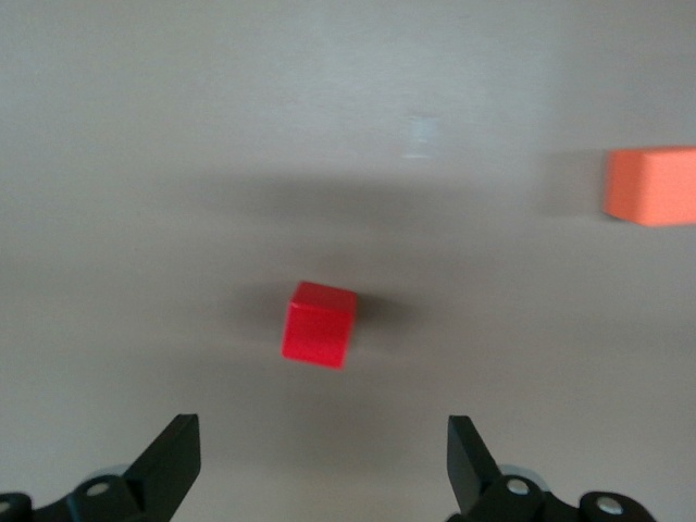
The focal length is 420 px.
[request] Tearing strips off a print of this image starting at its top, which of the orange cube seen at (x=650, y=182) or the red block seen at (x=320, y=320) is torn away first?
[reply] The orange cube.
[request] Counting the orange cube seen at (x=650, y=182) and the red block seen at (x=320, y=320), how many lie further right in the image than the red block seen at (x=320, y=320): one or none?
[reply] One.
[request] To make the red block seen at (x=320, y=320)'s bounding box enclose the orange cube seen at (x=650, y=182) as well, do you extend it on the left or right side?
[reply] Right.
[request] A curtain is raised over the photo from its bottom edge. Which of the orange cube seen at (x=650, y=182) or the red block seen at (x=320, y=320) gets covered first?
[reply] The red block.
